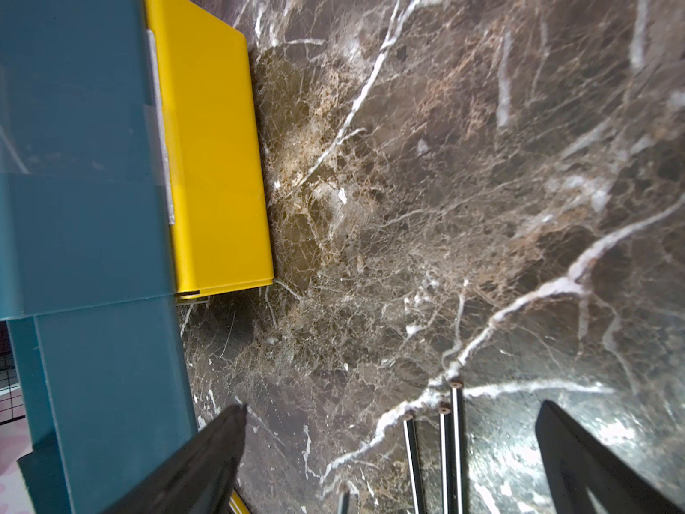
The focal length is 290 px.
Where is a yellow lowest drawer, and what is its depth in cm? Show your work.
Location: (213, 155)
Opposite edges: (166, 149), (257, 139)
Apparent size = sqrt((257 - 166)**2 + (149 - 139)**2) = 92 px
Physical size ~ 7.0 cm
Distance from the camera = focal length * physical size / apparent size = 290 * 7.0 / 92 = 22.1 cm
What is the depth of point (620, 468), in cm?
6.6
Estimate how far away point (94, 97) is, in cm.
16.5
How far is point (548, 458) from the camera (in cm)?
8.7
